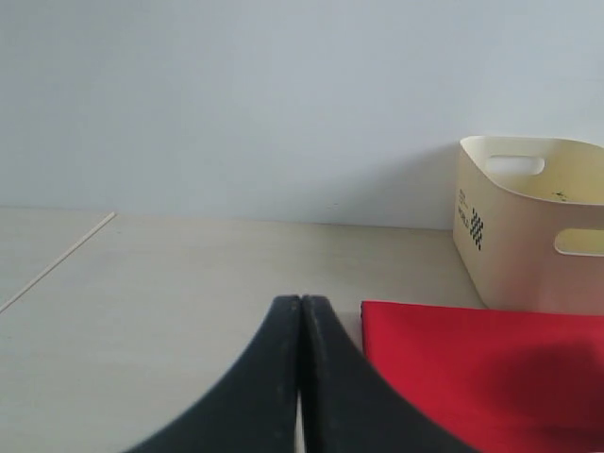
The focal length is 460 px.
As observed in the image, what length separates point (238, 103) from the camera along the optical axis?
2.013ft

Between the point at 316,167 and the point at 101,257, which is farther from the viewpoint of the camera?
the point at 316,167

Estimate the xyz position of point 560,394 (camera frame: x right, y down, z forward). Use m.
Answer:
(0.199, 0.144, 0.359)

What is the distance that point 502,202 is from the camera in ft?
1.45

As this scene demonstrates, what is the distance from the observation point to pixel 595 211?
0.40 m

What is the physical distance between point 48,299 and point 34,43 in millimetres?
333

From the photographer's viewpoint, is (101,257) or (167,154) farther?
(167,154)

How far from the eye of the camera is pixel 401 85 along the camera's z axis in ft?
1.93

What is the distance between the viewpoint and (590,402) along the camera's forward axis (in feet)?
1.15

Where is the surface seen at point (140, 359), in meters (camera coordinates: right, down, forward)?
(-0.141, 0.135, 0.412)

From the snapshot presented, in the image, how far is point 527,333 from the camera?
42.2 centimetres

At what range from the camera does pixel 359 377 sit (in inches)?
3.11

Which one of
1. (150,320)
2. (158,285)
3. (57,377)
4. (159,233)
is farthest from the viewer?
(159,233)

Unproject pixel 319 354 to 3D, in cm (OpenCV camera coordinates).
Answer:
(0.4, 2.8, 8.7)

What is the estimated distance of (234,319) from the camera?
466 mm

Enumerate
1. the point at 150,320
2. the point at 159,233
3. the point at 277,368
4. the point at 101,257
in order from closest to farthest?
the point at 277,368 → the point at 150,320 → the point at 101,257 → the point at 159,233

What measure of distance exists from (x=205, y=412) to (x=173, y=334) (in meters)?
0.40

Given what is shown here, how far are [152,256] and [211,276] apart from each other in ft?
0.31

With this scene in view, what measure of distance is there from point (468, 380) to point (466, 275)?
202mm

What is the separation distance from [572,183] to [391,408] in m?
0.64

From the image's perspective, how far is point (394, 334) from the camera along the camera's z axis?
1.382ft

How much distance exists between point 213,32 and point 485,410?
0.50 metres

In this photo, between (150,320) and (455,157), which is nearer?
(150,320)
